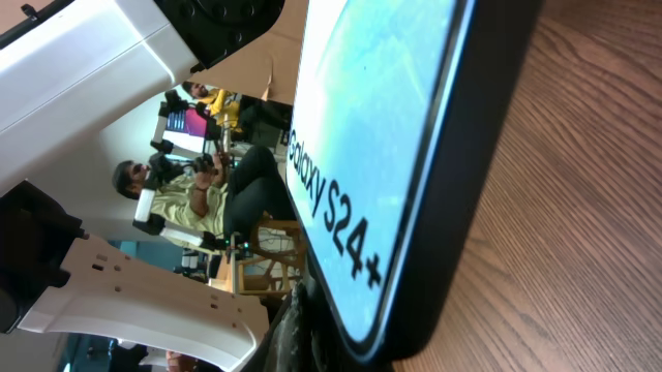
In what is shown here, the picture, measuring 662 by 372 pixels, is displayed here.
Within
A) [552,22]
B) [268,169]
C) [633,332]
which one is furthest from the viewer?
[268,169]

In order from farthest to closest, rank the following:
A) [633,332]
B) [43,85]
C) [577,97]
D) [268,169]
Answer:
[268,169]
[577,97]
[633,332]
[43,85]

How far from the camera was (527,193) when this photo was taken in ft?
0.860

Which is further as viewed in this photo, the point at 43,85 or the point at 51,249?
the point at 51,249

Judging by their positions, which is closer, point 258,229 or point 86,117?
point 86,117

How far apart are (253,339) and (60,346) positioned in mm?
3913

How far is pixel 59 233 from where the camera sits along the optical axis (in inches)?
10.22

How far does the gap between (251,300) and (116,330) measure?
12.9cm

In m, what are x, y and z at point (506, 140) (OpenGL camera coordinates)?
(0.152, 0.038, -0.285)

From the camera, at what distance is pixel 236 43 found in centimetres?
18.1

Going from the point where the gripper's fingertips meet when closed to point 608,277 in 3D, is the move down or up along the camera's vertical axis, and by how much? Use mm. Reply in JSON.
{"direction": "down", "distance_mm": 23}

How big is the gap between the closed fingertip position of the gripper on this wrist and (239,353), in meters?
0.292

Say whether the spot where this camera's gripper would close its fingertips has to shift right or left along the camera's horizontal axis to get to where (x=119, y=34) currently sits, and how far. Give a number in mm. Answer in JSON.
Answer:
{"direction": "left", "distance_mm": 104}

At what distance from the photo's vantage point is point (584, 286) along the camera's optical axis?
0.710 feet

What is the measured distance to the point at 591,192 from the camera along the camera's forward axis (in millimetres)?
220

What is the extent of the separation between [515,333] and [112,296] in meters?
0.320

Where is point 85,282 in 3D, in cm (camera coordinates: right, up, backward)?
(-18.8, -7.6, -25.8)

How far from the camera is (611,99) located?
217 millimetres

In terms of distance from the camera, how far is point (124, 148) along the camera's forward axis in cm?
299.5

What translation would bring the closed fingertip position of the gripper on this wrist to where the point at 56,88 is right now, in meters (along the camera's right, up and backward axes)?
(-0.141, 0.085, -0.078)

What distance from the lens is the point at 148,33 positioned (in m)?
0.167

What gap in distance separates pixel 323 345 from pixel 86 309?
11.10 inches

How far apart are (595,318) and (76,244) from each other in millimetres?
375

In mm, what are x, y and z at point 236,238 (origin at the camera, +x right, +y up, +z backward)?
(-467, -275, -1713)

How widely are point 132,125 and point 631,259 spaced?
3.372 m

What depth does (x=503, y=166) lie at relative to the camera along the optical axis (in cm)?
28.5

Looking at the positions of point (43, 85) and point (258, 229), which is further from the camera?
point (258, 229)
